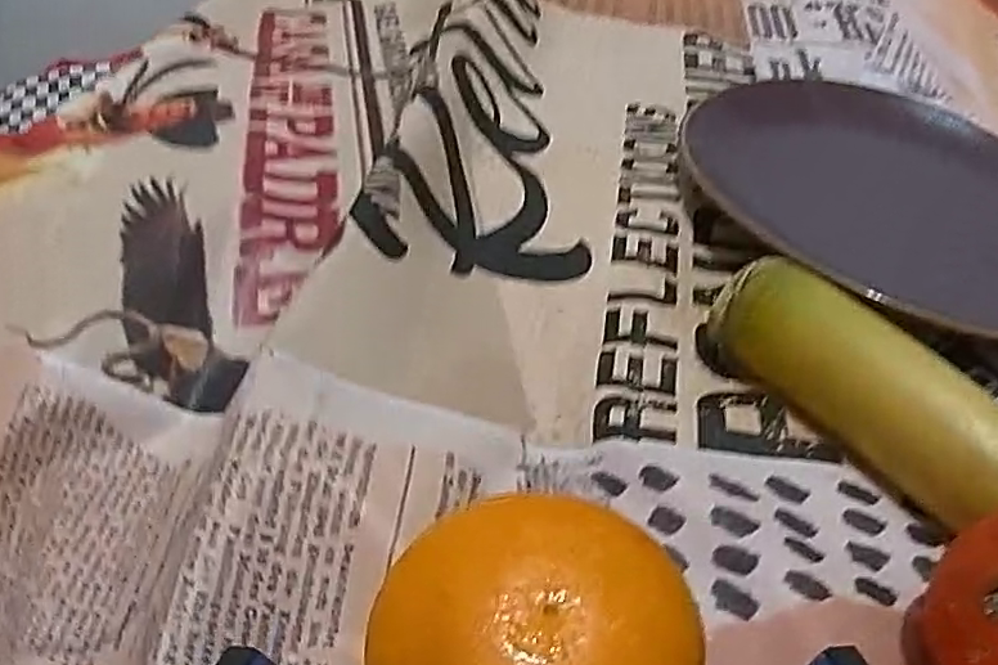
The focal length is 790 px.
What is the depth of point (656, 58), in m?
0.388
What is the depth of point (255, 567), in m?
0.166
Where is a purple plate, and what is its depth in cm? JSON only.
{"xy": [904, 216], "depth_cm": 28.7}
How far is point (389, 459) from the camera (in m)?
0.188
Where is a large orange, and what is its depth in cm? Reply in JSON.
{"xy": [535, 659], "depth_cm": 12.3}
